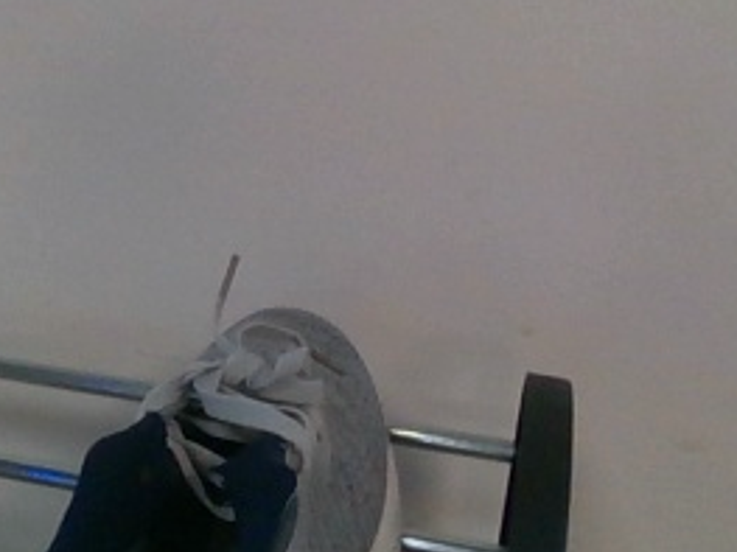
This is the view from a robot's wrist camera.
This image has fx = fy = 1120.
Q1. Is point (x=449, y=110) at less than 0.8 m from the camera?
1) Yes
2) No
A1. 1

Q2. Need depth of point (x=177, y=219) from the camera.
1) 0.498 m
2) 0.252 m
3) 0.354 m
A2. 1

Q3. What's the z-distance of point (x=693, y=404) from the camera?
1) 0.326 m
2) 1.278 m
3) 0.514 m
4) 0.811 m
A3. 3

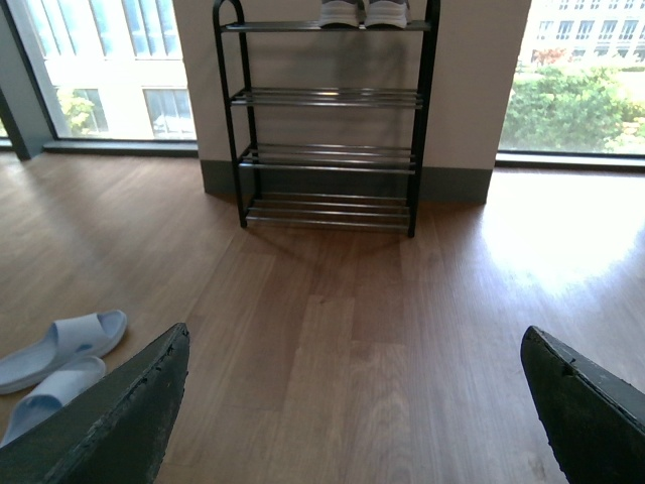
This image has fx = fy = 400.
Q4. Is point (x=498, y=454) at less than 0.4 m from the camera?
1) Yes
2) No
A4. 2

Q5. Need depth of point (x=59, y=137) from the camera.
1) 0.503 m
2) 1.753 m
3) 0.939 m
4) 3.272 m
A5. 2

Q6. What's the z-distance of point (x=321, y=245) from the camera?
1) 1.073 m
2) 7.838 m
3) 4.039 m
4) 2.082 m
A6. 1

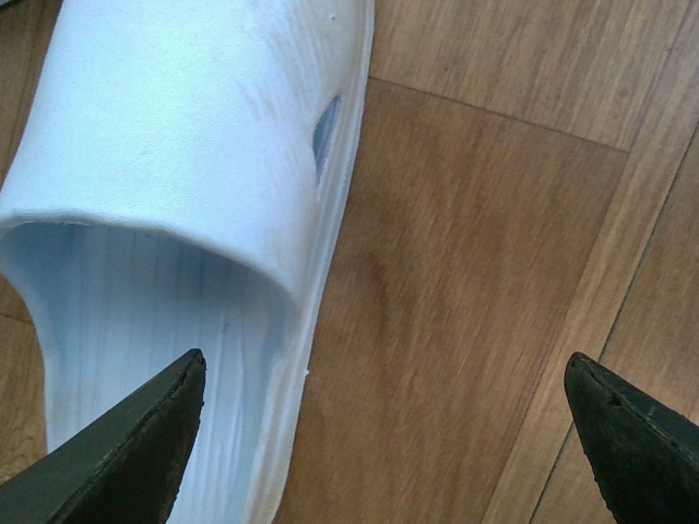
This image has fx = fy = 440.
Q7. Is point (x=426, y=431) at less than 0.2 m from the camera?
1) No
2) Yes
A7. 2

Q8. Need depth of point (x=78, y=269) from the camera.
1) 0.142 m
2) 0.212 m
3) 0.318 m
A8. 1

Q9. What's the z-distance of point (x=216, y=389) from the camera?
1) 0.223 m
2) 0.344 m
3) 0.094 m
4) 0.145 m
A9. 4

